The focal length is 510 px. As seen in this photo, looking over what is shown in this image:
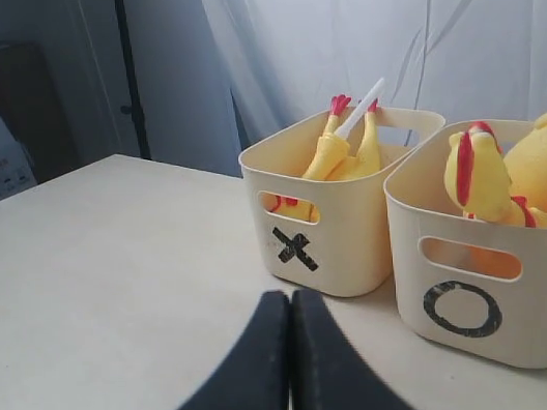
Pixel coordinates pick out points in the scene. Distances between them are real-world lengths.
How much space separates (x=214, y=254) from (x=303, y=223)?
195 mm

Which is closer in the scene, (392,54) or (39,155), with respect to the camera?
(392,54)

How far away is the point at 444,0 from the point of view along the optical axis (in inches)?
27.76

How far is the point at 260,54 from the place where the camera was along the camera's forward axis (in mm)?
1015

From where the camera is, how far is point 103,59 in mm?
1538

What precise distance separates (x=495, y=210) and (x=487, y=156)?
4.8 centimetres

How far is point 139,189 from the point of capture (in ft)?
3.058

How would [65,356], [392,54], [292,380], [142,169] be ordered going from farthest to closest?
1. [142,169]
2. [392,54]
3. [65,356]
4. [292,380]

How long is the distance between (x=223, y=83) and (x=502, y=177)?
1000 millimetres

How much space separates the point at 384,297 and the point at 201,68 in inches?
34.85

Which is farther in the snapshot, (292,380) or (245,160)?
(245,160)

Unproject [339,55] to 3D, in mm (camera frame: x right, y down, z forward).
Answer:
(114, -259, 874)

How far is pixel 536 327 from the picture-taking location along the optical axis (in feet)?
1.332

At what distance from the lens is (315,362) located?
84mm

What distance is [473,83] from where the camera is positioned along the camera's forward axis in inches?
28.92

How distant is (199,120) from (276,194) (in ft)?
2.925

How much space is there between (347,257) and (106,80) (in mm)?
1282

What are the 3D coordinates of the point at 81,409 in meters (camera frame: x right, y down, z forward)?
(-0.169, 0.181, 0.467)

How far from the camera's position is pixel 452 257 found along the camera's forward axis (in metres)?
0.428

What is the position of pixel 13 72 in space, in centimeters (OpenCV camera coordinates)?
(-80.6, -41.2, 162.2)

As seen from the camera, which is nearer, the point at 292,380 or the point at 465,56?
the point at 292,380

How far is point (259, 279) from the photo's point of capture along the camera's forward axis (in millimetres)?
612

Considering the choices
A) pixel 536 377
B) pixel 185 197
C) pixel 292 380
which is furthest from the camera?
pixel 185 197
